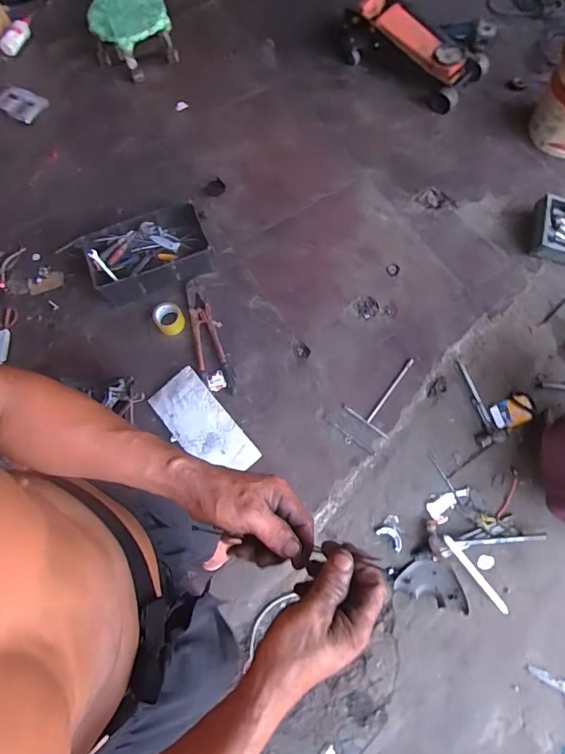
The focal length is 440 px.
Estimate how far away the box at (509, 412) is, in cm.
144.7
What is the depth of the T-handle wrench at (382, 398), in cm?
141.9
